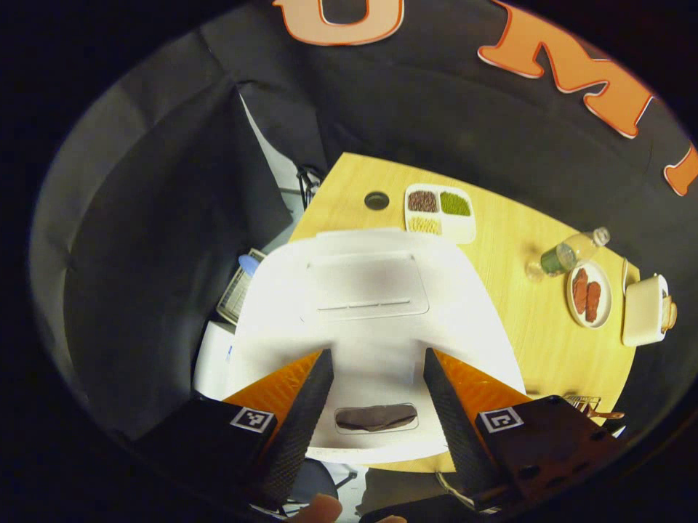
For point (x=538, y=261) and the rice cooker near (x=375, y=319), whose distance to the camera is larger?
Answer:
point (x=538, y=261)
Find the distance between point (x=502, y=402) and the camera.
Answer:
67mm
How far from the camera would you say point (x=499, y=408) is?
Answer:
63mm
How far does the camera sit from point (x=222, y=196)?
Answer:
709mm
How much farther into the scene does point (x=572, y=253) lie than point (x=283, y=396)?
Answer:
163mm
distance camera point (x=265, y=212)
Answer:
1058mm
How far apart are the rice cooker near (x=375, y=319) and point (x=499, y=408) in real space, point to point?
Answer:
133mm
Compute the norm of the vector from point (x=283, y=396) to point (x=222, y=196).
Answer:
818mm
